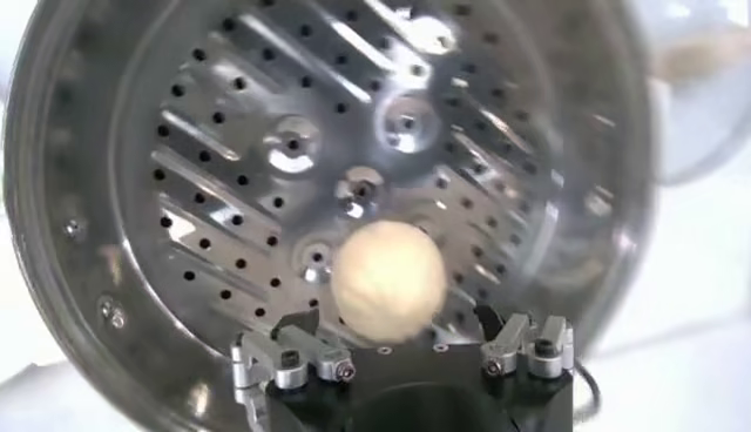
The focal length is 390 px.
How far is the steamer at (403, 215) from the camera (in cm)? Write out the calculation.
Physical span ≈ 30.1 cm
Edges: (9, 215), (649, 215)
Span in pixels = 649 - 9 = 640 px
Distance from the camera = focal length * physical span / span in pixels = 390 * 30.1 / 640 = 18.3 cm
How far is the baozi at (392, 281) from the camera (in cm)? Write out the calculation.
Physical span ≈ 7.0 cm
Edges: (331, 281), (447, 281)
Span in pixels = 447 - 331 = 116 px
Distance from the camera = focal length * physical span / span in pixels = 390 * 7.0 / 116 = 23.5 cm
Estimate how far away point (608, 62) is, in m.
0.201
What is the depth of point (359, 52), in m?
0.224
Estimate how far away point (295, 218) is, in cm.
24.0
